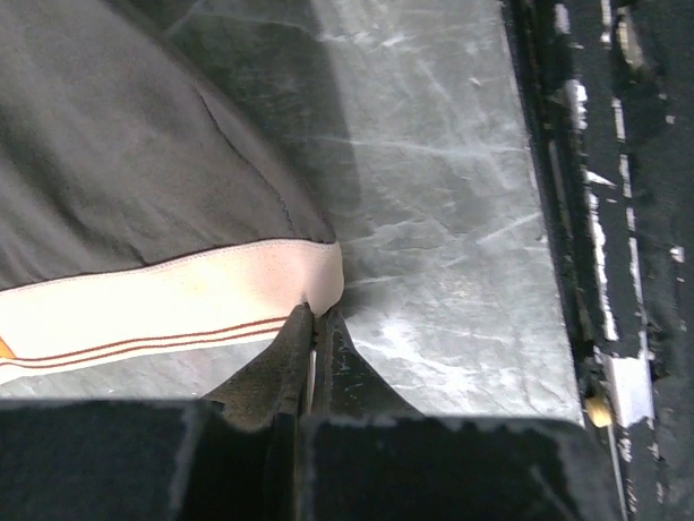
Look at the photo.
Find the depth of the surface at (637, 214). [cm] 12.4 cm
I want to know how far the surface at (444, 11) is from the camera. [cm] 10.9 cm
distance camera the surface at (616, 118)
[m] 0.114 m
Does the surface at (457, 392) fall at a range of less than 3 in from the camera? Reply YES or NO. NO
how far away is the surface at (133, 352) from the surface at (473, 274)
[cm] 12.2 cm
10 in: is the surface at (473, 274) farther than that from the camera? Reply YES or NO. NO
